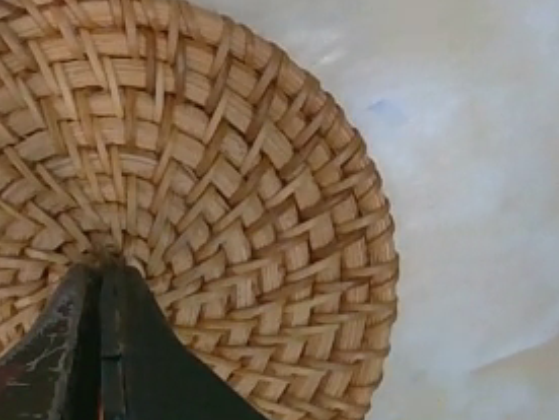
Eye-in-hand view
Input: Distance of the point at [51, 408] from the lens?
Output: 84 mm or so.
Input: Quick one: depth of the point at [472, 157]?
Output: Around 166 mm.
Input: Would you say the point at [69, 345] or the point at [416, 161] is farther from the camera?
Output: The point at [416, 161], by depth.
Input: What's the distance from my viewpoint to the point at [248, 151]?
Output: The point at [248, 151] sits about 153 mm away.
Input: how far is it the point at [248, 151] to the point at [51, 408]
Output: Just about 77 mm.
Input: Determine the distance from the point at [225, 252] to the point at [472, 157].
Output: Roughly 48 mm in a straight line.
